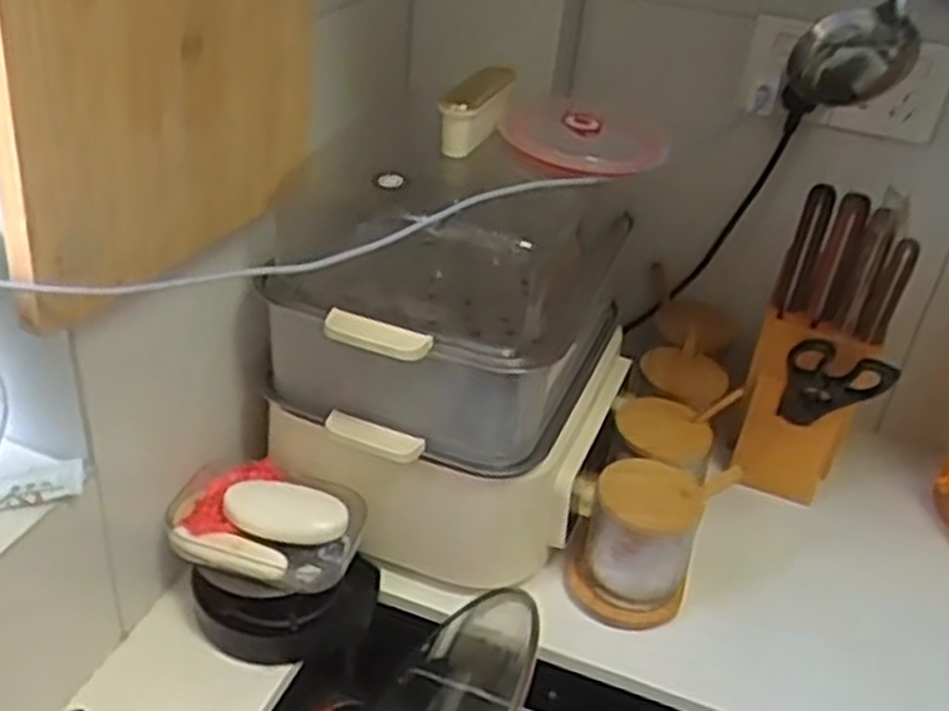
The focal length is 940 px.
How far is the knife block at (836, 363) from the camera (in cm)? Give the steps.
Edge pixels: (868, 197), (783, 499)
Real size ≈ 27.3 cm
Size in the image = √((868 - 783)² + (499 - 197)²) = 314 px
Distance from the camera = focal length · real size / size in the image = 940 · 27.3 / 314 = 81.7 cm
